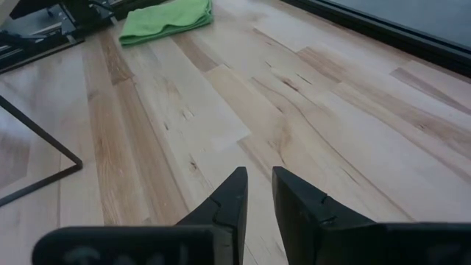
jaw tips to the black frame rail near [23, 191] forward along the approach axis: 5.6 in
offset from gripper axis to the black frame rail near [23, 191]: 10.3 in left, 4.2 in down
